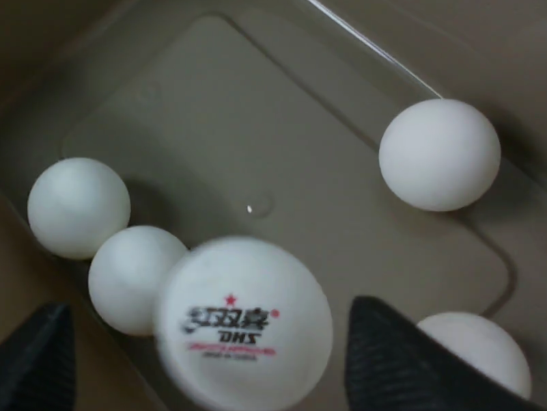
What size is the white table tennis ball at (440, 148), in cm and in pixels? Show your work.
Physical size ≈ 4.0 cm
Endpoints: (440, 99), (440, 210)
Apparent size = 210 - 99 = 111 px
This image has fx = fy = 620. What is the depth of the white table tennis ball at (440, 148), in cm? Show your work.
Depth = focal length * physical size / apparent size = 620 * 4.0 / 111 = 22.3 cm
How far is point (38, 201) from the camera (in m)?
0.23
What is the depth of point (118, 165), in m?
0.27
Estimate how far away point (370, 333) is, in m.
0.10
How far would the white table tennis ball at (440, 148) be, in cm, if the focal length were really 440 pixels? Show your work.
Depth = focal length * physical size / apparent size = 440 * 4.0 / 111 = 15.9 cm
